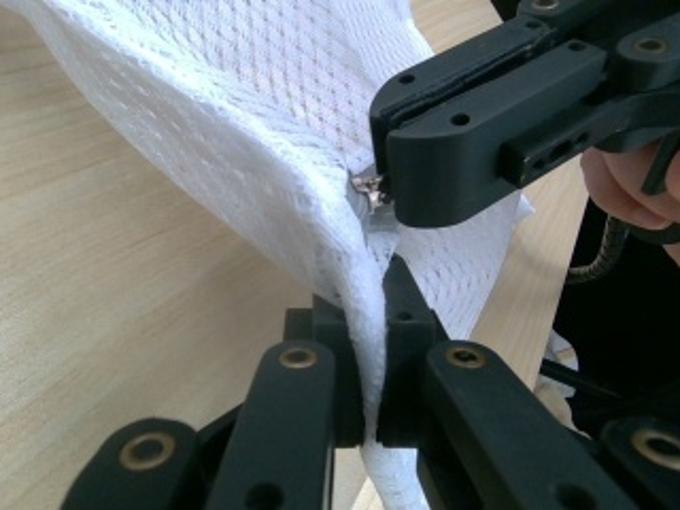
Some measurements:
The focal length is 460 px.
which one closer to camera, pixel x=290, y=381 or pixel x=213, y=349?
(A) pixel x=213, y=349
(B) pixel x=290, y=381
(B)
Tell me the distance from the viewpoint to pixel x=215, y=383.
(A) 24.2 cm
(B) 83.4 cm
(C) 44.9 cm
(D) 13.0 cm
(D)
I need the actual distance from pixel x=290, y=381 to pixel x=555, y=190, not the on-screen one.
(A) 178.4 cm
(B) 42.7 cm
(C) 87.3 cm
(B)
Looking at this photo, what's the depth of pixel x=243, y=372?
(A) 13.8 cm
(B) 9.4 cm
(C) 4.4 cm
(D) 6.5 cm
(A)
